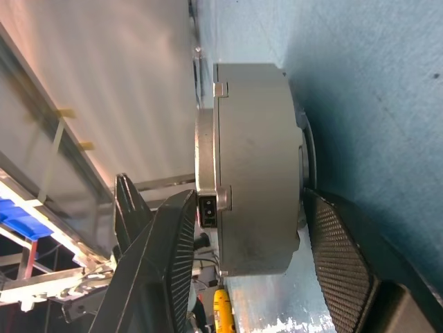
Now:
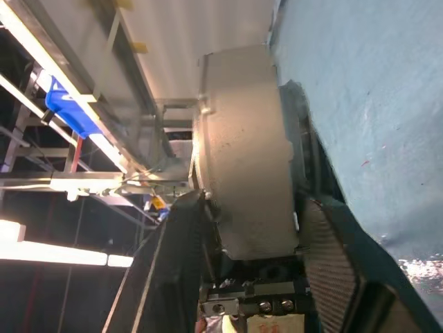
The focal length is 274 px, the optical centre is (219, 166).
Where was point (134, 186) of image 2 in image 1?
[97, 280]
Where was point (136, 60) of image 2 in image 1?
[84, 156]
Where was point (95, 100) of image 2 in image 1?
[41, 204]
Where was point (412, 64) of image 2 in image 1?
hidden
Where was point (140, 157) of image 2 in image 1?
[98, 248]
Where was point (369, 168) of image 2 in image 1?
hidden
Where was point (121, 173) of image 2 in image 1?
[81, 268]
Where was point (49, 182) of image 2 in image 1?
[0, 294]
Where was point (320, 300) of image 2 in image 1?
on the gripper
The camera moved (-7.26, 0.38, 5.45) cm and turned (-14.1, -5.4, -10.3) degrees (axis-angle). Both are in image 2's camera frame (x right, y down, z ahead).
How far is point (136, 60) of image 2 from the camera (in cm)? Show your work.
Same point in image 1: (84, 156)
Lens distortion: small
With the camera's turn undone = (84, 156) rotated by (14.1, 5.4, 10.3) degrees = (119, 66)
Shift in x = 119 − 136 = -17 px
Pixels from centre = 119 − 219 = -100 px
Depth = (focal length × move right − pixels from centre × move ahead) ÷ shift = (274 × (-7.26) − (-100) × 5.45) ÷ (-17) = (-1989.24 − (-545)) ÷ (-17) = -1444.24 ÷ (-17) = 85.0 cm
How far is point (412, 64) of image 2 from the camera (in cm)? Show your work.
Same point in image 1: hidden, so can't triangulate
Depth ≈ 19.3 cm
